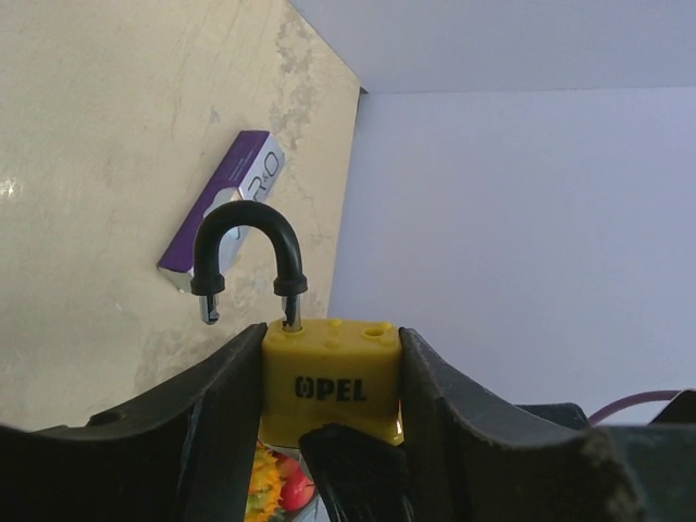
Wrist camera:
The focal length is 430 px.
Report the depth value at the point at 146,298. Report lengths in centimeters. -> 39.9
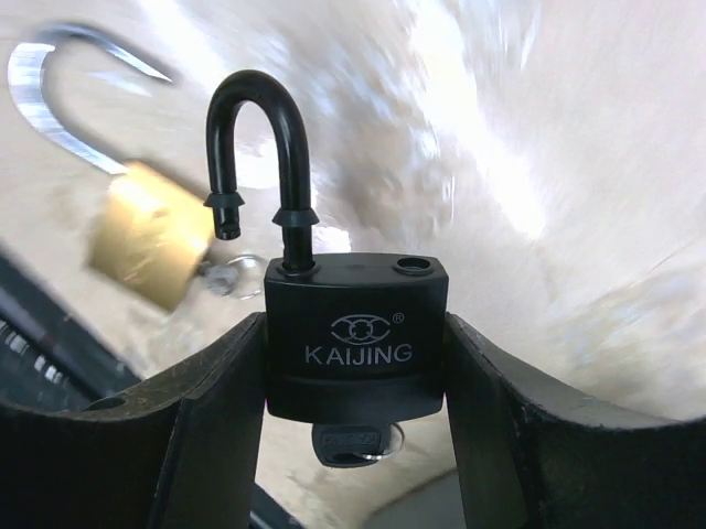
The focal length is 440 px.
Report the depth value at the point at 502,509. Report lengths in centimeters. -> 7.9
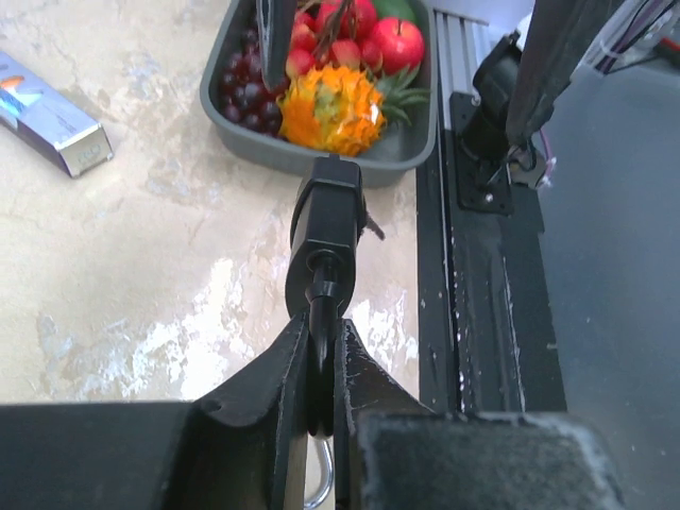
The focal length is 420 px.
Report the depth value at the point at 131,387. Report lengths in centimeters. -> 33.5
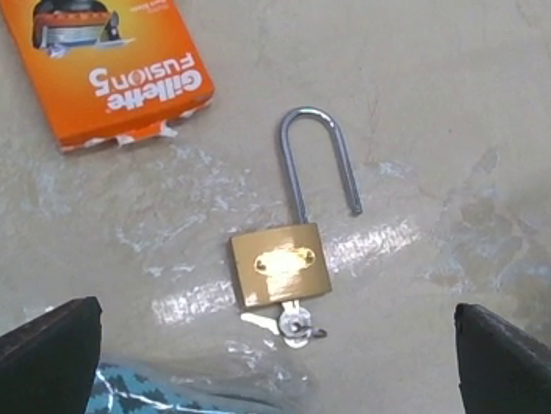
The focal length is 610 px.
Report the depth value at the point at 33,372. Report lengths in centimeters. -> 11.3
